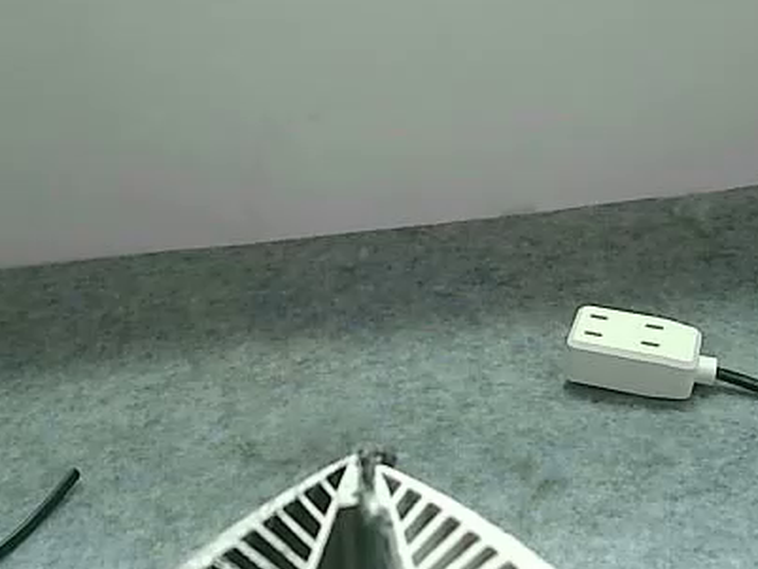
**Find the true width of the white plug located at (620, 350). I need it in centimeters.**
3.2

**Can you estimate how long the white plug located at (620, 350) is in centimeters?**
5.6

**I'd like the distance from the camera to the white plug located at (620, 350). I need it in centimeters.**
32.5

